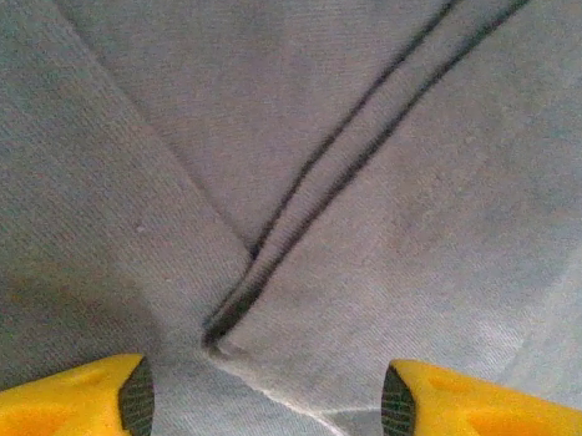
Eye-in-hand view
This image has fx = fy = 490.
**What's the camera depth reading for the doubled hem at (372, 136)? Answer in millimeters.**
102

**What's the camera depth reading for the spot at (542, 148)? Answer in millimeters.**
118

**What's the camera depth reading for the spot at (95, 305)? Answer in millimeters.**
94

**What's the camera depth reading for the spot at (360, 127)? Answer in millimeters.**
100

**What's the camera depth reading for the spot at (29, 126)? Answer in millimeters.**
79

